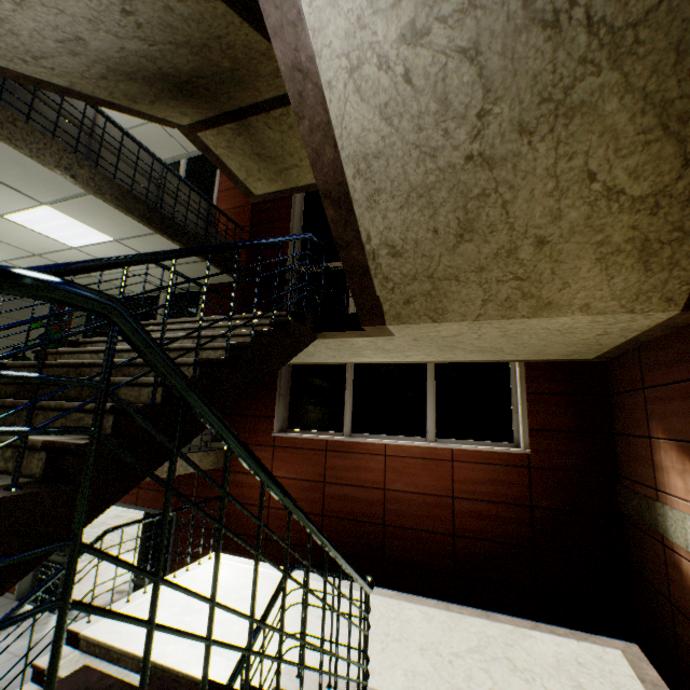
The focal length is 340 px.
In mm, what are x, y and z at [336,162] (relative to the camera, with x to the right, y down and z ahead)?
(-55, -1241, 2344)

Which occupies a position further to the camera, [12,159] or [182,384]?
[12,159]

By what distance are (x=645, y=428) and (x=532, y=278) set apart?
7.91 ft

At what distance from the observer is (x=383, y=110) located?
2.07 m

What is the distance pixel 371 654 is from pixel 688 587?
2.98m

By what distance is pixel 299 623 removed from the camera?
4090 millimetres

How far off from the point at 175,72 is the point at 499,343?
4.69m

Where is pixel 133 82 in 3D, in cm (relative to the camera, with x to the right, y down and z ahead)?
(-239, -296, 389)

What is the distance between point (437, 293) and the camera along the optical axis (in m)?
2.94

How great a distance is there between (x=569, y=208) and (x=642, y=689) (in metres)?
4.52

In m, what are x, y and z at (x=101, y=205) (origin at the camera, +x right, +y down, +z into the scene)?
(-3.24, -1.86, 4.59)

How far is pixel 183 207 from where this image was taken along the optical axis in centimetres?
593

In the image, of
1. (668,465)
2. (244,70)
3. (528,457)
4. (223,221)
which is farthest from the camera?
(223,221)

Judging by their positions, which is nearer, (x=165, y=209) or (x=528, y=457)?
(x=528, y=457)

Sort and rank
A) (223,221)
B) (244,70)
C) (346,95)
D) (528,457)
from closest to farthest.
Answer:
(346,95), (244,70), (528,457), (223,221)

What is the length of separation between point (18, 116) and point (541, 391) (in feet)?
22.5

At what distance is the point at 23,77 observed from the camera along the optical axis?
348cm

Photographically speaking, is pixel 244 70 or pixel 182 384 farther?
pixel 244 70

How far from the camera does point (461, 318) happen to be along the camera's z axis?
10.0 feet

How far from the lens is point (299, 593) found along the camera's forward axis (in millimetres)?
4773

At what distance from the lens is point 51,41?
302 centimetres

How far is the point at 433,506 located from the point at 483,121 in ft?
15.6

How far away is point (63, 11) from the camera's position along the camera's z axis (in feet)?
8.84
